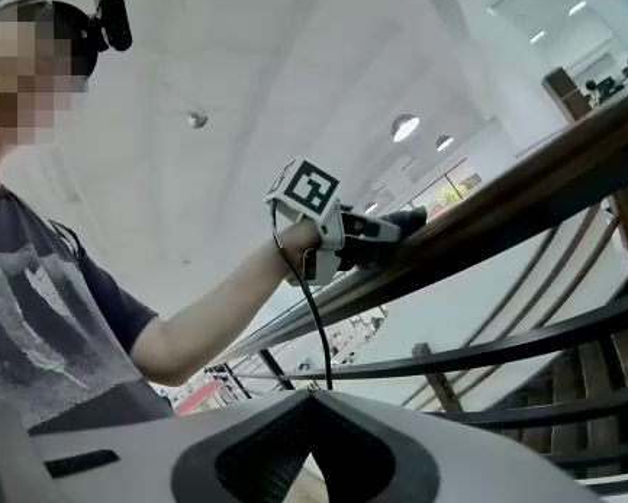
What's the distance to the point at (x=492, y=270) from the camera position? Roughly is fine. Answer: It's roughly 1.4 m from the lens.
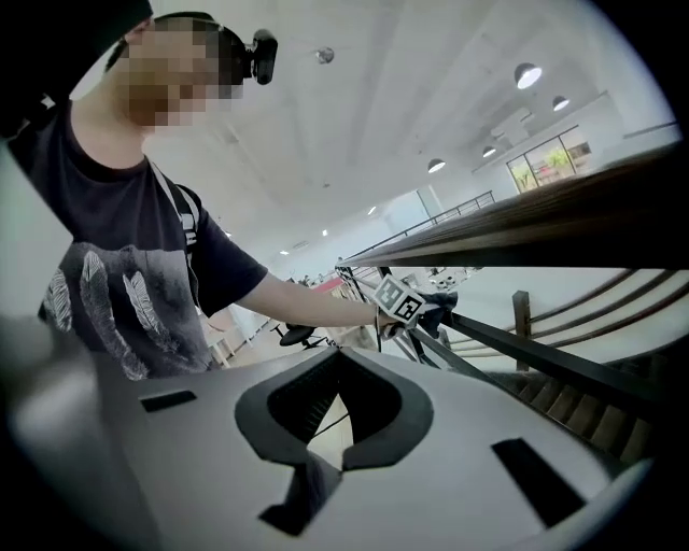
What's the distance to the point at (x=254, y=163) from the camera position? Roughly is fine. Answer: It's roughly 2.6 m from the lens.
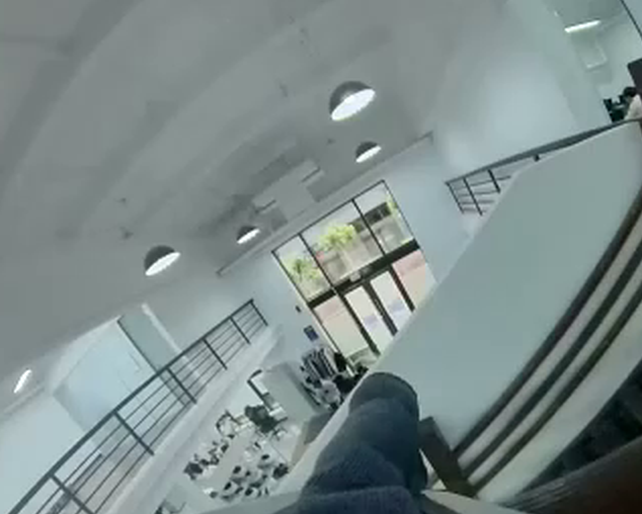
What's the distance to the point at (x=108, y=306) from the camera position? Roughly is fine. Answer: It's roughly 4.7 m from the lens.
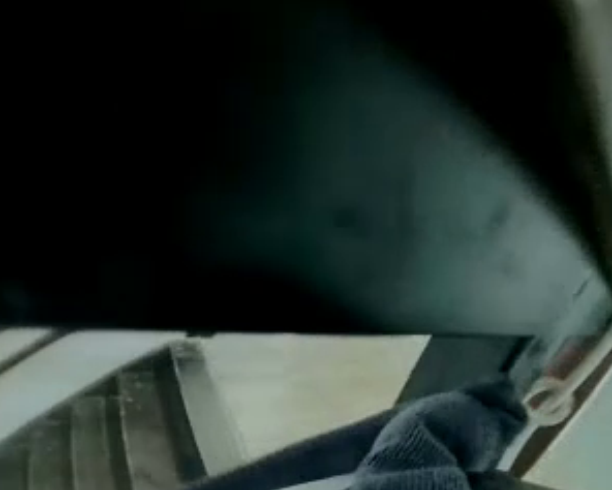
What's the distance to the point at (x=156, y=381) from the camera position? Roughly is fine. Answer: It's roughly 1.4 m from the lens.
